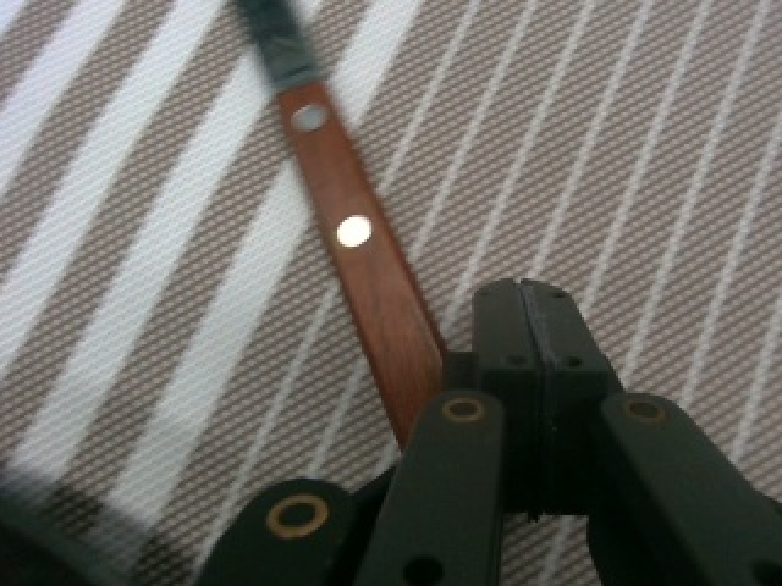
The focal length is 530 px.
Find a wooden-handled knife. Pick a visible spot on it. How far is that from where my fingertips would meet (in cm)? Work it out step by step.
Where the fingertips would meet: at (509, 333), depth ≈ 11.2 cm
Wooden-handled knife: at (362, 277), depth ≈ 10.2 cm
Ahead = object depth - fingertip depth = 10.2 - 11.2 = -1.0 cm
Right of the fingertips ≈ -2.9 cm
Down from the fingertips ≈ -1.2 cm
Distance = sqrt(ahead^2 + right^2 + down^2) = sqrt((-1.0)^2 + (-2.9)^2 + (-1.2)^2) = 3.3 cm
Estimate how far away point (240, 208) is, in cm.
11.9
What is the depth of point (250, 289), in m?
0.12
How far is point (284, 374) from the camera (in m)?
0.11
